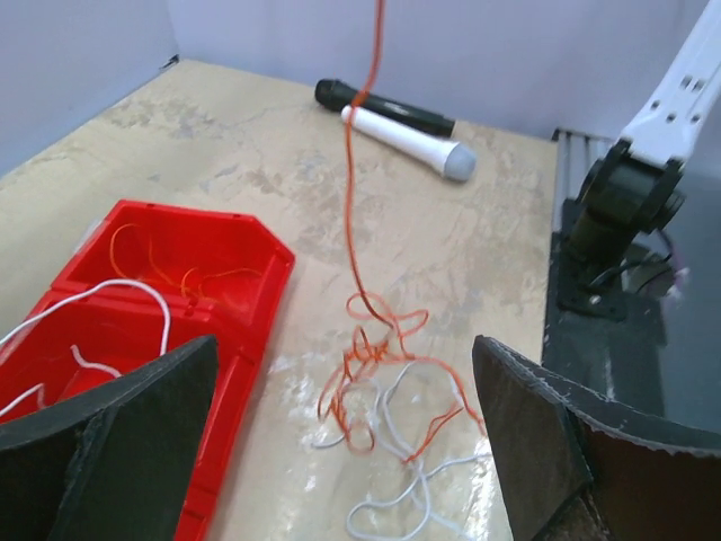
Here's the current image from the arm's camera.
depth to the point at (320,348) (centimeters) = 43.0
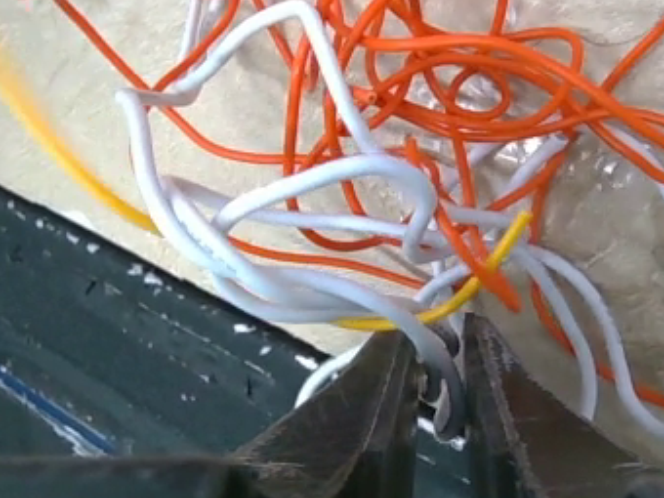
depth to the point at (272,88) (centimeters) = 18.3
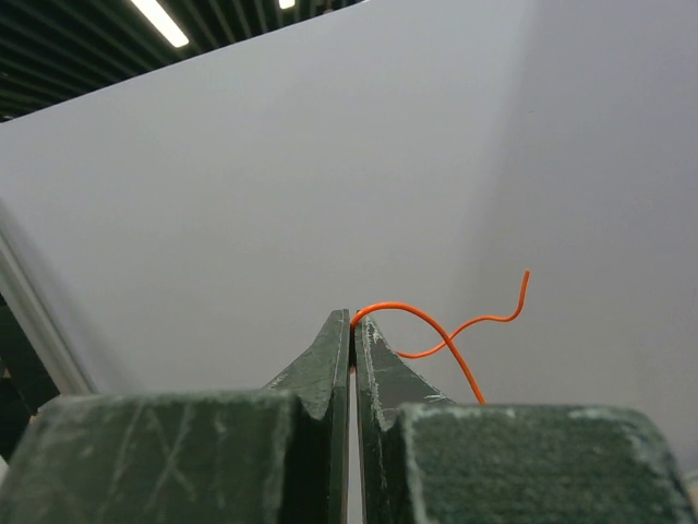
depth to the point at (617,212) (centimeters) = 69.0
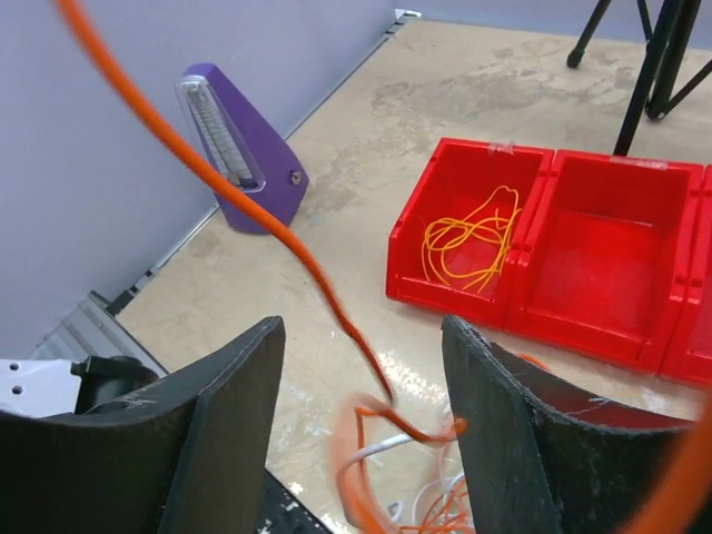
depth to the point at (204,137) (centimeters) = 51.0
